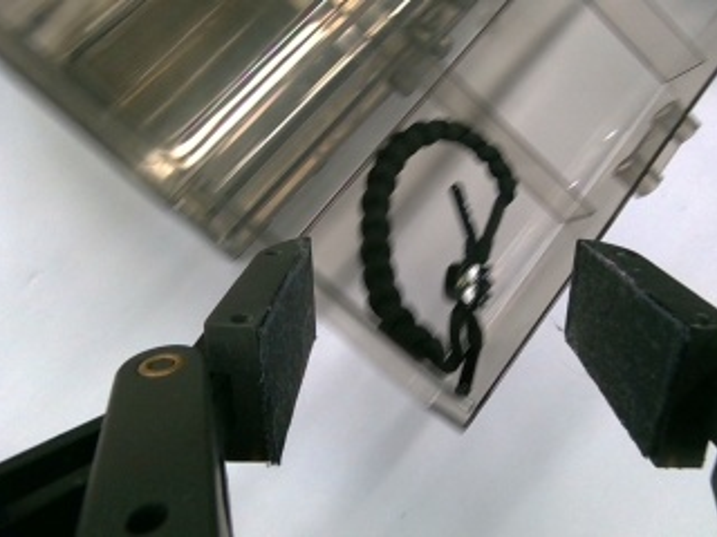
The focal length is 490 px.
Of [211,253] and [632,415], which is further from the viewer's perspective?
[211,253]

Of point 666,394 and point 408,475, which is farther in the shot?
point 408,475

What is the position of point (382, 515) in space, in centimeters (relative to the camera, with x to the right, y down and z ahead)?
(1.0, 10.7, 20.9)

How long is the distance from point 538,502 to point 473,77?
0.204 m

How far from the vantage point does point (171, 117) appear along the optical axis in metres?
0.216

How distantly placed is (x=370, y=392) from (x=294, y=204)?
3.52 inches

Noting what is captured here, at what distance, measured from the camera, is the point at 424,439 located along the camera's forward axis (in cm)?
21.5

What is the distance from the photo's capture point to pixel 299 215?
0.714 ft

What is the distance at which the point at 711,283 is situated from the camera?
0.237 meters

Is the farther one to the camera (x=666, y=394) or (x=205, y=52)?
(x=205, y=52)

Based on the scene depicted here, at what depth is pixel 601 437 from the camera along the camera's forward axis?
0.733 feet

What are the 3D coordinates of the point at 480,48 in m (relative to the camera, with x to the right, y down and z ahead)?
(0.061, -0.109, 0.236)

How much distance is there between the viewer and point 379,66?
0.750 feet

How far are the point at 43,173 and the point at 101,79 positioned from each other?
1.83 inches

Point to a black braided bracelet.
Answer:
(368, 224)

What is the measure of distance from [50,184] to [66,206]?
1.1 centimetres

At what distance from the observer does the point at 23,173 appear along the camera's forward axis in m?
0.210

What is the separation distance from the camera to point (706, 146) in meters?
0.245
